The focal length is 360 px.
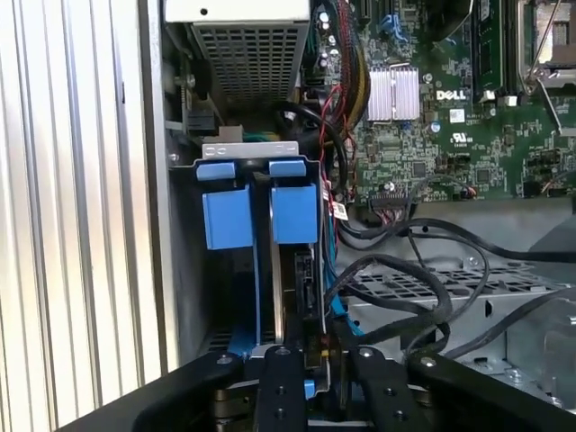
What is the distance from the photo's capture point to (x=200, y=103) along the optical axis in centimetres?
18.8

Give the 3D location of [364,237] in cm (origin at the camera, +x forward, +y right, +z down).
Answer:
(30.6, 6.6, 1.4)

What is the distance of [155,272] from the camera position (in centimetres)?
15.2

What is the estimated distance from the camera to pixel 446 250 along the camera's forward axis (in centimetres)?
33.0

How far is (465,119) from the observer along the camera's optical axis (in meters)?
0.32

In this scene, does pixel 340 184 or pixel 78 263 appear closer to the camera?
pixel 340 184

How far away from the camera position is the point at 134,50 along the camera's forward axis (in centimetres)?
30.5

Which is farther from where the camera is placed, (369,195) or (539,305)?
(369,195)

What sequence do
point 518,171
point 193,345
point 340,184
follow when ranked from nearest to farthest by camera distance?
point 193,345, point 340,184, point 518,171

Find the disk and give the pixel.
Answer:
[304, 280]

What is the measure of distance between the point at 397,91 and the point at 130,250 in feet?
0.87

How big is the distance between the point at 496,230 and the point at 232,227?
279mm

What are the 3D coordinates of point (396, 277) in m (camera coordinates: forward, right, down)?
(0.297, 0.091, 0.047)

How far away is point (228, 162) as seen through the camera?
163 mm

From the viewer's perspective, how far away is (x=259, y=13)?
0.15m

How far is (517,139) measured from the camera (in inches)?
12.61

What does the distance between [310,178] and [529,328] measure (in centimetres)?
16.9

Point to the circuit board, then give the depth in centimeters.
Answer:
(450, 125), 31.4 centimeters

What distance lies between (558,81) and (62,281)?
464 millimetres
